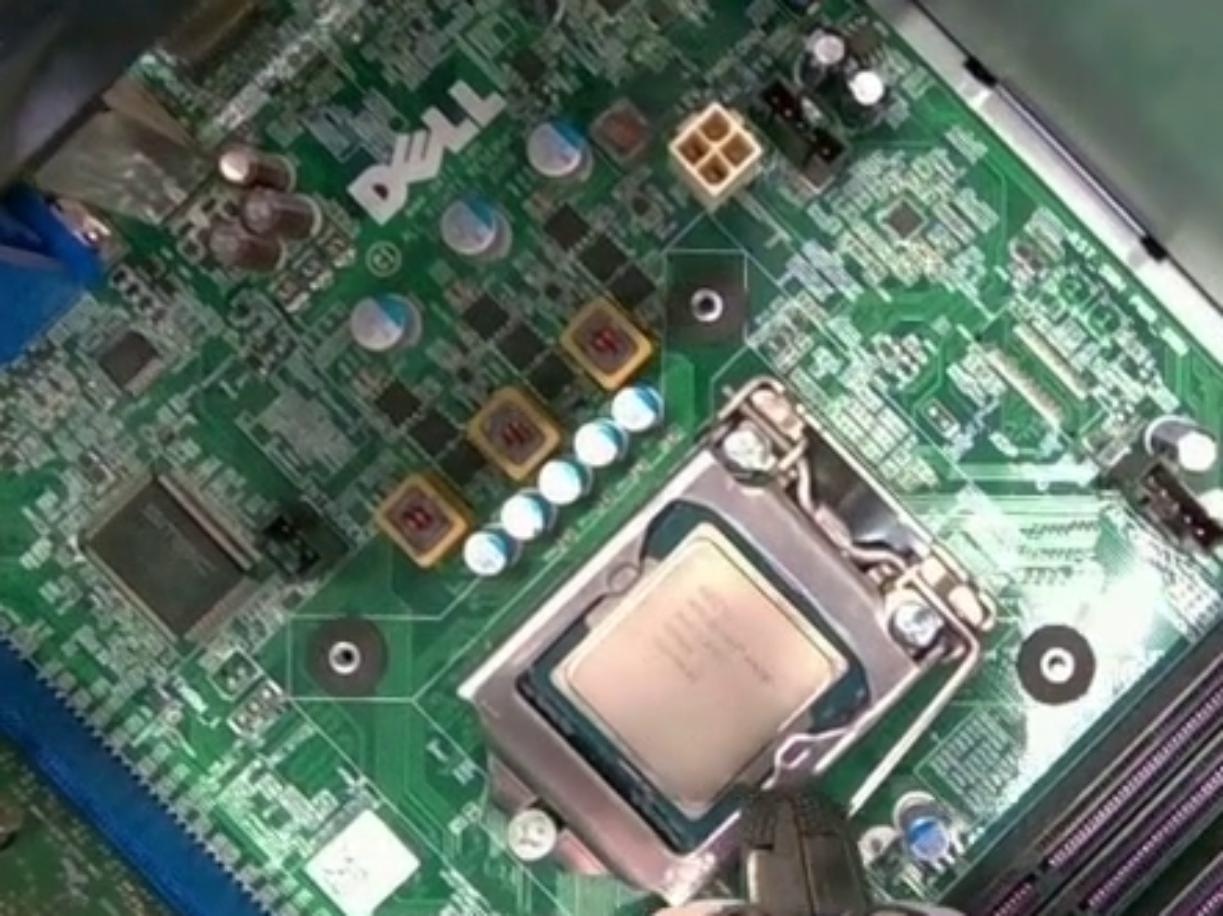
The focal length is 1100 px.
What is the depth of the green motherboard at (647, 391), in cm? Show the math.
Actual size: about 16.0 cm
Edges: (194, 834), (955, 92)
Size in pixels = sqrt((955 - 194)^2 + (834 - 92)^2) = 1063 px
Depth = focal length * actual size / size in pixels = 1100 * 16.0 / 1063 = 16.6 cm
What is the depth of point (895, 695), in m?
0.161
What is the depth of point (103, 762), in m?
0.159
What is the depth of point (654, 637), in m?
0.158
